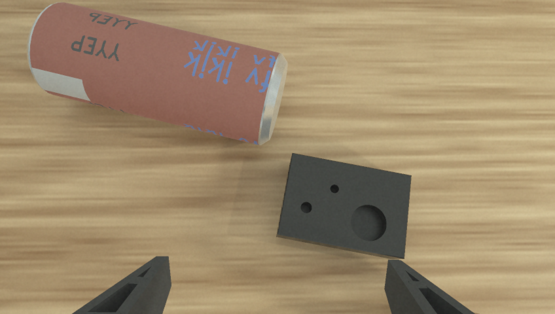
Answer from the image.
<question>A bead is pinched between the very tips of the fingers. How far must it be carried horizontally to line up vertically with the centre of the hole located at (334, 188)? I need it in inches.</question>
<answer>2.2</answer>
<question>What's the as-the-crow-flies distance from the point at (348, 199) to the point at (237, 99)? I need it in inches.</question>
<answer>3.2</answer>
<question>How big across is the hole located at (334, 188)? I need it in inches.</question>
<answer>0.2</answer>
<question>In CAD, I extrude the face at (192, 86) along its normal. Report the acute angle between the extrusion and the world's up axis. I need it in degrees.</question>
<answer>31</answer>
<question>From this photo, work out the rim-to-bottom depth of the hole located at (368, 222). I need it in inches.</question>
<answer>0.3</answer>
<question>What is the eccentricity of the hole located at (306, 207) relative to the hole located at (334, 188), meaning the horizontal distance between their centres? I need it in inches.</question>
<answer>0.8</answer>
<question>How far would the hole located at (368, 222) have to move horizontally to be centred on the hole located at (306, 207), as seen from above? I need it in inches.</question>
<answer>1.4</answer>
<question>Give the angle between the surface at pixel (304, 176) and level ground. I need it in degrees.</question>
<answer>0</answer>
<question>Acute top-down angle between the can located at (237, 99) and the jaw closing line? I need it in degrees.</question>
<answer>13</answer>
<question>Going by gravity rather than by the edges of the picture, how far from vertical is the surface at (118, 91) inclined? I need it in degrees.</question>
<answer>34</answer>
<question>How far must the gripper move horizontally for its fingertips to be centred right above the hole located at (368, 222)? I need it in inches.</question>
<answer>2.3</answer>
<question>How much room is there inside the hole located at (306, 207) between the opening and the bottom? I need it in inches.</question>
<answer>0.5</answer>
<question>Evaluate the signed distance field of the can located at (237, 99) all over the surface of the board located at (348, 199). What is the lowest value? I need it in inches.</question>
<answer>0.6</answer>
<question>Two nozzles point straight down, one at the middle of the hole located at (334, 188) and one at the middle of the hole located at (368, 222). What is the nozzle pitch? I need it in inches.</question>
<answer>1.0</answer>
